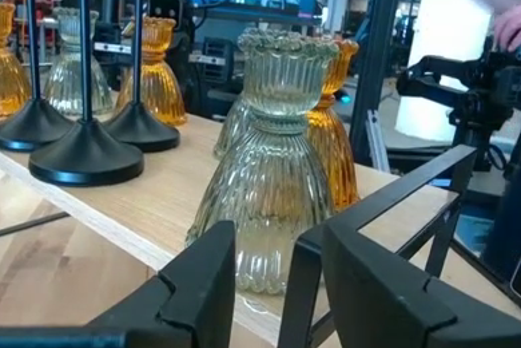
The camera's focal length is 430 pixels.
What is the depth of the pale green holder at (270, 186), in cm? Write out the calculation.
Actual span ~ 9.2 cm
Edge pixels: (241, 289), (308, 38)
Span in pixels = sqrt((308 - 241)**2 + (289 - 38)**2) = 260 px
Depth = focal length * actual span / span in pixels = 430 * 9.2 / 260 = 15.2 cm
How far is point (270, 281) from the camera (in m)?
0.152
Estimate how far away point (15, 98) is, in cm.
37.5
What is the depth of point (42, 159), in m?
0.255
